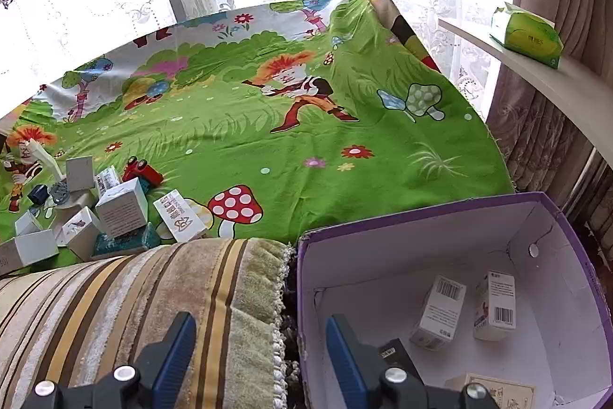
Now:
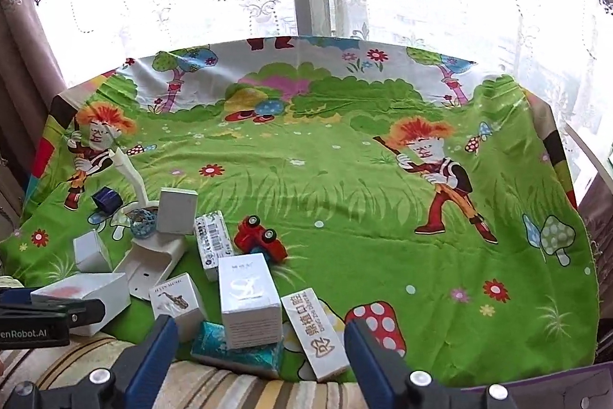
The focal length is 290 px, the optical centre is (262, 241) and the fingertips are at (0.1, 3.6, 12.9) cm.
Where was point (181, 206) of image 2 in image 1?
[81, 168]
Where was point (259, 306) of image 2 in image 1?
[118, 195]
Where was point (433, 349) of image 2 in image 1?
[290, 206]
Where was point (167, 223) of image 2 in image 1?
[74, 183]
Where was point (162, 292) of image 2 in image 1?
[70, 223]
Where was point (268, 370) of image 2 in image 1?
[139, 249]
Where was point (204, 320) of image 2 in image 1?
[100, 233]
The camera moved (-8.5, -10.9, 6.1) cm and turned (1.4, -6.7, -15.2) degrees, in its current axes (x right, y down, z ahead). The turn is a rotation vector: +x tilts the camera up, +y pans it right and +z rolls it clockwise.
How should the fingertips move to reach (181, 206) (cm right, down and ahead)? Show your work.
Same point in image 1: (81, 168)
Lens distortion: too large to triangulate
Depth ≈ 29.1 cm
Right of the camera ≈ -8.4 cm
Down from the camera ≈ -3.6 cm
Offset = (right, down, depth) - fingertips = (-8.4, -3.6, 29.1) - (0.1, 3.6, 12.9) = (-8.5, -7.2, 16.2) cm
If I closed now, would that point be between the fingertips? no
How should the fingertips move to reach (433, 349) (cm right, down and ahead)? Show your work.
Same point in image 1: (290, 206)
Lens distortion: too large to triangulate
Depth ≈ 20.8 cm
Right of the camera ≈ 15.0 cm
Down from the camera ≈ 9.4 cm
Offset = (right, down, depth) - fingertips = (15.0, 9.4, 20.8) - (0.1, 3.6, 12.9) = (14.9, 5.8, 7.9) cm
If I closed now, would that point be between the fingertips? no
